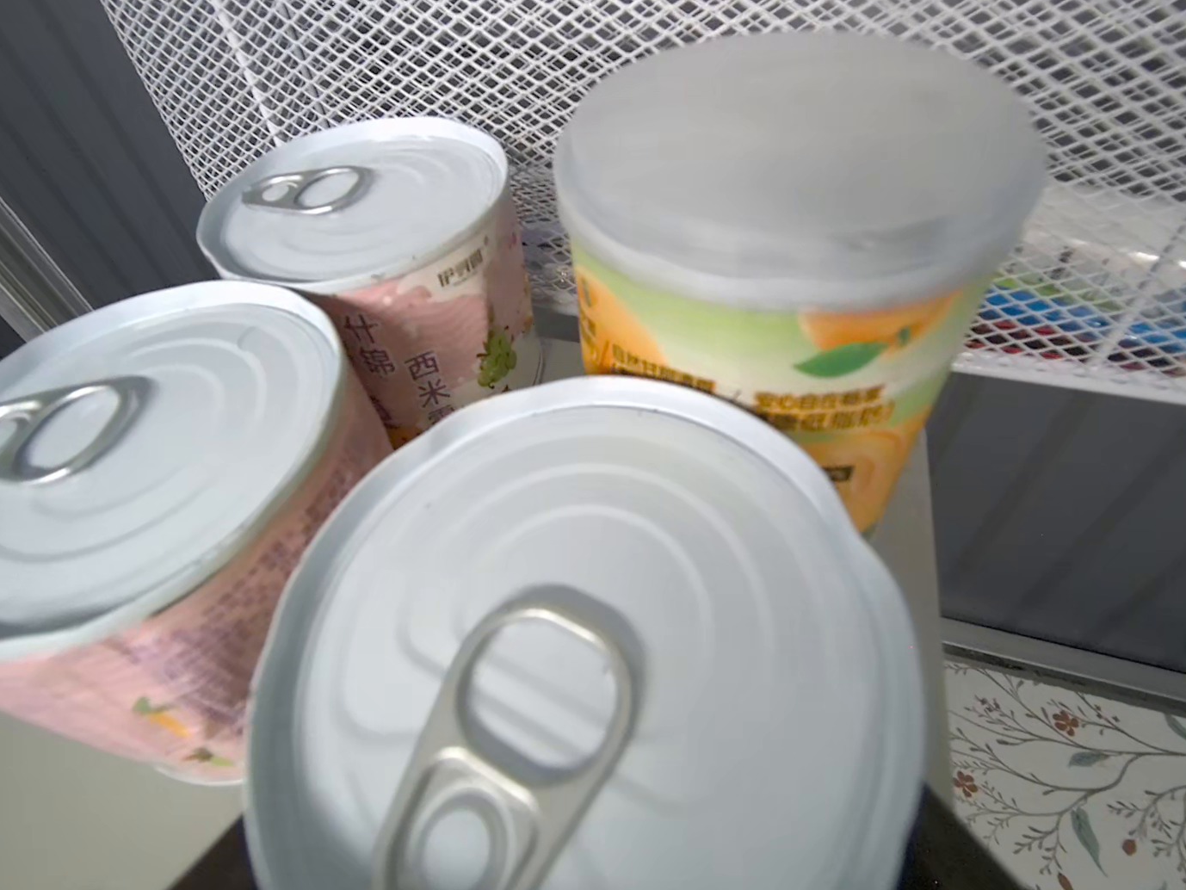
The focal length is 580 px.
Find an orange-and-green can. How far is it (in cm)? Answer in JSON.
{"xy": [801, 182], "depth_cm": 8.1}
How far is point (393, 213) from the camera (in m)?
0.14
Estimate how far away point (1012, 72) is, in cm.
12.8
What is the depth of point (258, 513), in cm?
8.6
